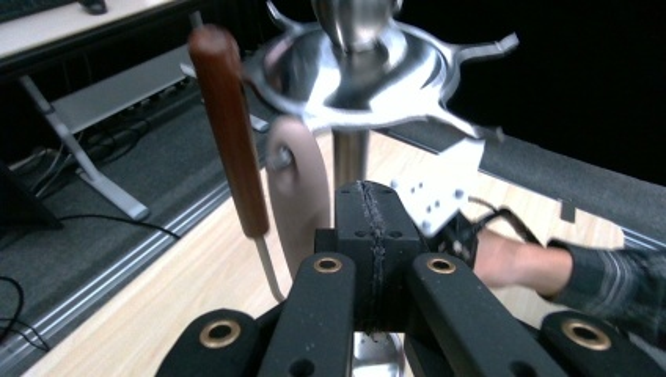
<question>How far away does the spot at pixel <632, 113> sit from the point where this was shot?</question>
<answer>Along the camera's viewing axis, the spot at pixel <632, 113> is 120 centimetres out.</answer>
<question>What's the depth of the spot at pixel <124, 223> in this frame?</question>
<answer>In this image, the depth of the spot at pixel <124, 223> is roughly 143 centimetres.</answer>
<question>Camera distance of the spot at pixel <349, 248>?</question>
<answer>The depth at the spot at pixel <349, 248> is 8 centimetres.</answer>
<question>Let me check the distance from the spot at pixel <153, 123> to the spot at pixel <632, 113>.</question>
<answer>distance from the spot at pixel <153, 123> to the spot at pixel <632, 113> is roughly 219 centimetres</answer>
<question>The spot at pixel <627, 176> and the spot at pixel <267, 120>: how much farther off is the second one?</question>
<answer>Relative to the spot at pixel <627, 176>, the spot at pixel <267, 120> is further back by 43 centimetres.</answer>
